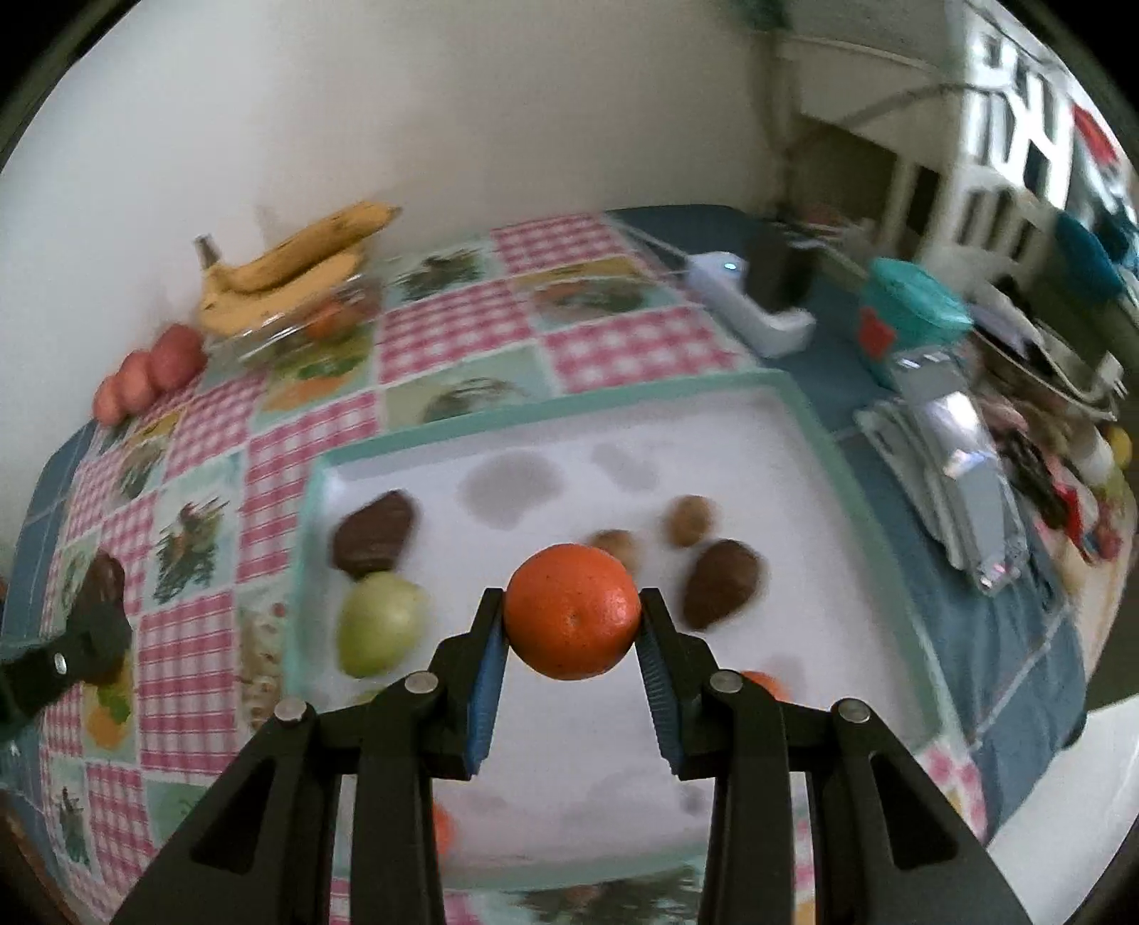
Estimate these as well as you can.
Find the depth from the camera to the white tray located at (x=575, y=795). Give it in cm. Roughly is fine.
15
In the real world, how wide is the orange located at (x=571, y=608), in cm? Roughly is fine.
3
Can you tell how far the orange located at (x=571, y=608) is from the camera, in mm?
96
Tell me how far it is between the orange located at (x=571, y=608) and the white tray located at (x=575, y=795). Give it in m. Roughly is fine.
0.12
